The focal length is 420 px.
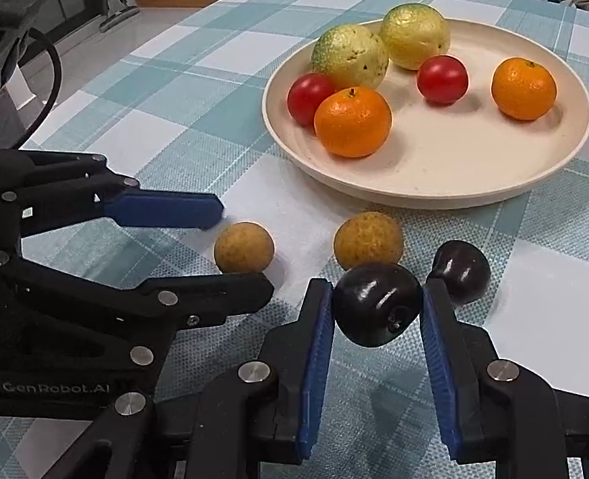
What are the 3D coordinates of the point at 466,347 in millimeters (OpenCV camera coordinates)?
(38, 25, 86)

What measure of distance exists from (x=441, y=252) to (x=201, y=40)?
0.36m

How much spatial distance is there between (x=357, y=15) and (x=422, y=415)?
37.5cm

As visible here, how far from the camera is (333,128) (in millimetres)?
206

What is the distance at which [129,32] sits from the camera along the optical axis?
1.91 m

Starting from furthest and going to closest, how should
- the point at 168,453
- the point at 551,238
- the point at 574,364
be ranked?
the point at 551,238 > the point at 574,364 > the point at 168,453

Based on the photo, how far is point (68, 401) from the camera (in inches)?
4.12

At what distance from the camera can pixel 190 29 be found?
0.43 meters

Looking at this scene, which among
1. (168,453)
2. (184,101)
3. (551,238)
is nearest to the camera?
(168,453)

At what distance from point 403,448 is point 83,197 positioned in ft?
0.51

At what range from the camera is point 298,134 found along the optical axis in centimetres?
23.8

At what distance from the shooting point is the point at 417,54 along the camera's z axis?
9.64 inches

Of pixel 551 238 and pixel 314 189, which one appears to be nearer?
pixel 551 238

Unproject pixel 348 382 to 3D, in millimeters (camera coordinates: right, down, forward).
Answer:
(19, 55, 153)

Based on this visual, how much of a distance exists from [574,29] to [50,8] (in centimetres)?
256.7

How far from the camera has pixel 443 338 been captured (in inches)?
3.55

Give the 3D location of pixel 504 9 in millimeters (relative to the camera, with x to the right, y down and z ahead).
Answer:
(208, -235, 335)

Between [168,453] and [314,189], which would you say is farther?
[314,189]

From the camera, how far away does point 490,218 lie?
184 mm

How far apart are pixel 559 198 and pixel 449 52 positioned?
15.4 cm

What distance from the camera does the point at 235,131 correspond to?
26.9cm

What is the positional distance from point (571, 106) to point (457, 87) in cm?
7.4

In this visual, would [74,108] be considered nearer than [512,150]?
No
